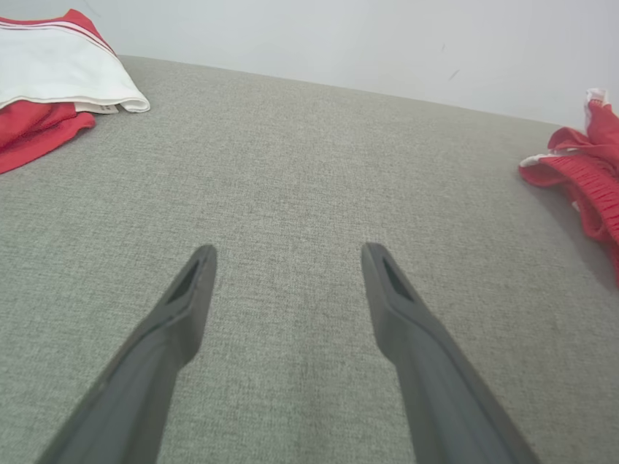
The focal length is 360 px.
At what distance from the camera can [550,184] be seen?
11.41 inches

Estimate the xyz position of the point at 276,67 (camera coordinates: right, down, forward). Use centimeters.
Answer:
(-5.6, -27.6, 59.5)

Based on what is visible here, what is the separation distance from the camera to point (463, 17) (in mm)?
552

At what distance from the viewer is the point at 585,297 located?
21.5cm

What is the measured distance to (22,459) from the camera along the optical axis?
0.12 m

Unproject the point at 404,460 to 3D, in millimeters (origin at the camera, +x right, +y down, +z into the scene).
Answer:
(38, 92, 138)

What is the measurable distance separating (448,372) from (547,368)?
0.15 metres

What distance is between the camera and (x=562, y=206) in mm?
279

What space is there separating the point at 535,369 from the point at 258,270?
14.8cm

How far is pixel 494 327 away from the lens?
188 millimetres

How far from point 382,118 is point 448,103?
1.138 feet

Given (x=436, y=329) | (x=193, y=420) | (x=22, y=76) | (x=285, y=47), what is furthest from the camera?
(x=285, y=47)

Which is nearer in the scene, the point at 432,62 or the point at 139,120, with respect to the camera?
the point at 139,120

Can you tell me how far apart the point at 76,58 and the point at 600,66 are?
0.75 meters

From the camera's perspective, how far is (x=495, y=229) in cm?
24.4

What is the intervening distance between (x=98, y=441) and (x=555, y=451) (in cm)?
18.2

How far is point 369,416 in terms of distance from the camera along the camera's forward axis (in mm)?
148

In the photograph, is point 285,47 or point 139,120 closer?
point 139,120

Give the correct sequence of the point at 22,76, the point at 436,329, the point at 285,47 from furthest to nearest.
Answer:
the point at 285,47 → the point at 22,76 → the point at 436,329

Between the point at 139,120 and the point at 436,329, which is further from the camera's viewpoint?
the point at 139,120

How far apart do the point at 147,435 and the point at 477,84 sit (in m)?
0.69

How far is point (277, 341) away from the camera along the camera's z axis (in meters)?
0.16

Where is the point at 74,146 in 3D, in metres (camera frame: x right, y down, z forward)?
(-0.168, -0.062, 0.241)
